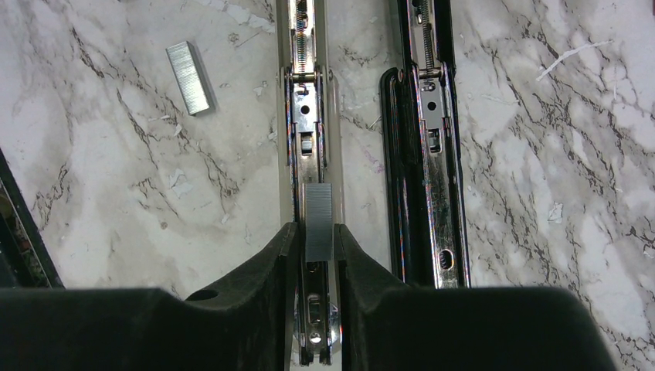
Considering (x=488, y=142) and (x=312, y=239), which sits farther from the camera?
(x=488, y=142)

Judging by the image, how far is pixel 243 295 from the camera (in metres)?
0.072

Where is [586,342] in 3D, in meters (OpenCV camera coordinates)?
(0.024, 0.014, 0.031)

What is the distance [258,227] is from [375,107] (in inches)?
3.58

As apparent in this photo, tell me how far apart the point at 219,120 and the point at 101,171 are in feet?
0.241

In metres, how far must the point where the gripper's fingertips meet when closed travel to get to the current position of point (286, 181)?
0.043

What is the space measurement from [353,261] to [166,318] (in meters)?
0.065

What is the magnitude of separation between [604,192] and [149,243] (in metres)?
0.252

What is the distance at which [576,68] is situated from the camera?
17.4 centimetres

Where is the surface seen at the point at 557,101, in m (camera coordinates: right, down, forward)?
(0.121, -0.046, 0.176)

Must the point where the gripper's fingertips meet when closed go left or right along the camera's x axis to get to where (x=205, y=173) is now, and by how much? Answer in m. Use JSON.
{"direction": "left", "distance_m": 0.063}

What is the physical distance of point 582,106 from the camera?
0.576 feet

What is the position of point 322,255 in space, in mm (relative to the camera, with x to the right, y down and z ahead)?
(-3, 30, 150)

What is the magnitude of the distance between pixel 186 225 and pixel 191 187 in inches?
0.85

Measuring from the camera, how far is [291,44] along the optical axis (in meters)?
0.156

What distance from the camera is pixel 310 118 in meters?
0.155

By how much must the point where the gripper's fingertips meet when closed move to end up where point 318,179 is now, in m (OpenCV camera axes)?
(0.000, -0.023, 0.008)

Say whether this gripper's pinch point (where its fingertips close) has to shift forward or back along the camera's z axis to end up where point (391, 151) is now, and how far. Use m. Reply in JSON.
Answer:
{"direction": "forward", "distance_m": 0.022}

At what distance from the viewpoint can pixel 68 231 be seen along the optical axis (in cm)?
18.9

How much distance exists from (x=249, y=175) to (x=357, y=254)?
99 millimetres

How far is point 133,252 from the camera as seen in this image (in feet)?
0.620

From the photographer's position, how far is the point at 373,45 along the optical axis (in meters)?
0.176

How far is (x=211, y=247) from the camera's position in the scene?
0.615 ft

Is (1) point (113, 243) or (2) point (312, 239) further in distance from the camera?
(1) point (113, 243)
